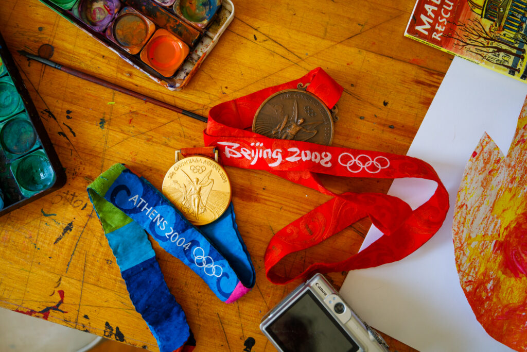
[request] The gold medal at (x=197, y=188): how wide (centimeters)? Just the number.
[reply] 5.3
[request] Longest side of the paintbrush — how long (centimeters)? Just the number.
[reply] 17.1
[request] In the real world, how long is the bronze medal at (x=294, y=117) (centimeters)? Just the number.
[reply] 6.7
